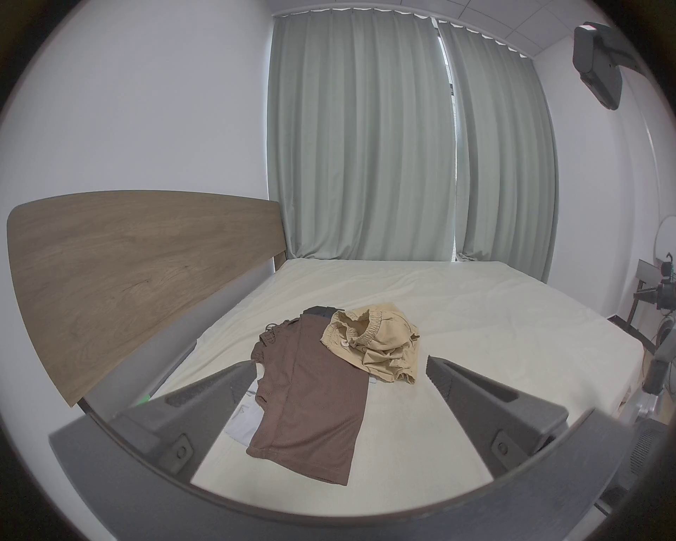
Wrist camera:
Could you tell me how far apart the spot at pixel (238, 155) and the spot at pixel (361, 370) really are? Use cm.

Approximately 120.8cm.

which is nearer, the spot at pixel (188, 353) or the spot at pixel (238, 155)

The spot at pixel (188, 353).

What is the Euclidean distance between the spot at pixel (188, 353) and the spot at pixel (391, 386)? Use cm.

Approximately 57.8cm.

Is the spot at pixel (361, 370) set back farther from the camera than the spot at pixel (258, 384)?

Yes.

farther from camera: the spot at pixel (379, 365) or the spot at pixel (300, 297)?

The spot at pixel (300, 297).

